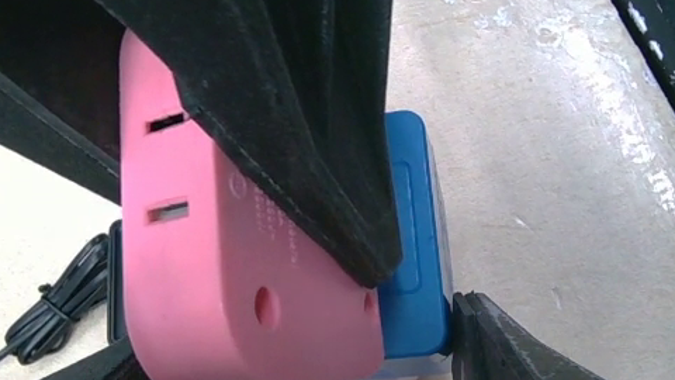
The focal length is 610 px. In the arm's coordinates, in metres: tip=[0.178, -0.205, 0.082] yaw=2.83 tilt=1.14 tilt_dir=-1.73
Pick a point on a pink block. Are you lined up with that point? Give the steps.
Pink block: at (252, 320)
Where the gripper would land, going straight down: (335, 308)
Offset right in the picture ≈ 0.014 m, ignoring height (the point only appears left of the landing spot because of the viewpoint)
Offset up in the picture ≈ -0.009 m
Picture right, in the arm's axes = (cos(yaw), sin(yaw)) = (cos(2.83), sin(2.83)) = (-0.952, 0.307)
Picture up, in the arm's axes = (-sin(yaw), cos(yaw)) = (-0.307, -0.952)
Move = offset right · picture right + offset up · picture up = 0.014 · (-0.952, 0.307) + (-0.009) · (-0.307, -0.952) = (-0.011, 0.013) m
New position = tip + move = (0.178, -0.205) + (-0.011, 0.013) = (0.167, -0.192) m
Length of the move = √((-0.011)² + 0.013²) = 0.017 m
Lined up (within 0.02 m)? 0.017 < 0.02, so yes
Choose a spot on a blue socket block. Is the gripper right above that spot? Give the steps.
Blue socket block: at (414, 294)
Where the gripper would land, going straight down: (335, 308)
Offset right in the picture ≈ 0.023 m
Offset up in the picture ≈ 0.001 m
Picture right, in the arm's axes = (cos(yaw), sin(yaw)) = (cos(2.83), sin(2.83)) = (-0.952, 0.307)
Picture up, in the arm's axes = (-sin(yaw), cos(yaw)) = (-0.307, -0.952)
Move = offset right · picture right + offset up · picture up = 0.023 · (-0.952, 0.307) + 0.001 · (-0.307, -0.952) = (-0.022, 0.006) m
New position = tip + move = (0.178, -0.205) + (-0.022, 0.006) = (0.156, -0.199) m
Length of the move = √((-0.022)² + 0.006²) = 0.023 m
Lined up (within 0.02 m)? 0.023 ≥ 0.02, so no
